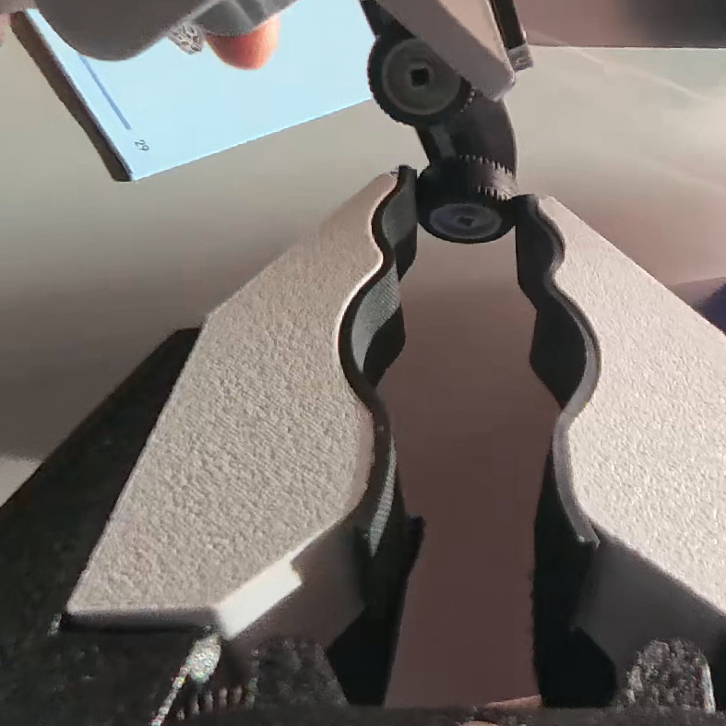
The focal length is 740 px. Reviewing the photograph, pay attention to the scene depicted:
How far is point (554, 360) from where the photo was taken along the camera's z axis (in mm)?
105

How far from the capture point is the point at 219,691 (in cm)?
7.1

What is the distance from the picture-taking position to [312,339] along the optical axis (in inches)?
3.78

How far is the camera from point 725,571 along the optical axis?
0.067 meters

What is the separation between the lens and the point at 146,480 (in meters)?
0.082

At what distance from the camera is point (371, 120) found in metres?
0.227

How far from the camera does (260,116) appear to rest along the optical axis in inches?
8.50

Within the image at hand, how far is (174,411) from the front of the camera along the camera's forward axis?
0.292 ft

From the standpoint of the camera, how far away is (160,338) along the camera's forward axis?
188 millimetres
